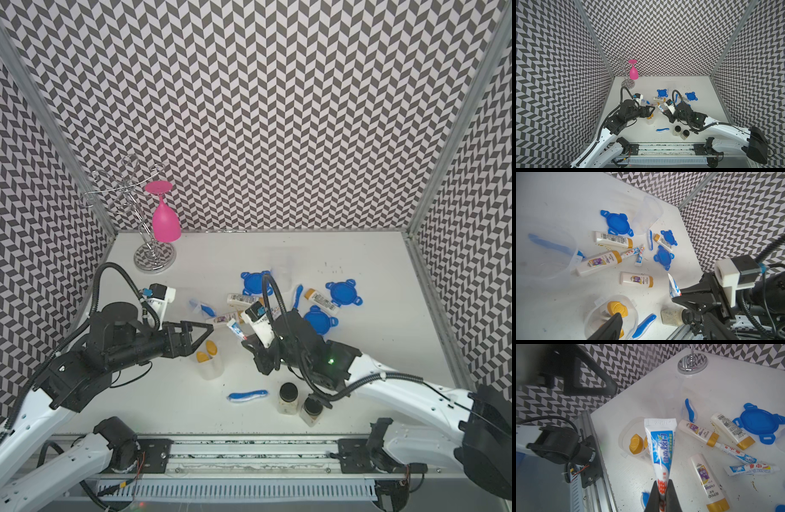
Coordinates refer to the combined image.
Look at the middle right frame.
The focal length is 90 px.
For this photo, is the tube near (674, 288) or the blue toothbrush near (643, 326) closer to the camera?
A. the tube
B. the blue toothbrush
A. the tube
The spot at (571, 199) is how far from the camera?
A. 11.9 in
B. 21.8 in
A. 11.9 in
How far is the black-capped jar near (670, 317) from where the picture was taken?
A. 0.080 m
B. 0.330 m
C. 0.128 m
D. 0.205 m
B. 0.330 m
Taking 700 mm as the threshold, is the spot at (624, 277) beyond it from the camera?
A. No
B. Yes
A. No
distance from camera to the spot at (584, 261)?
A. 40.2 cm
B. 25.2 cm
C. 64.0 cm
B. 25.2 cm
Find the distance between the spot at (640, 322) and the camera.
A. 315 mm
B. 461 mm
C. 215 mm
A. 315 mm
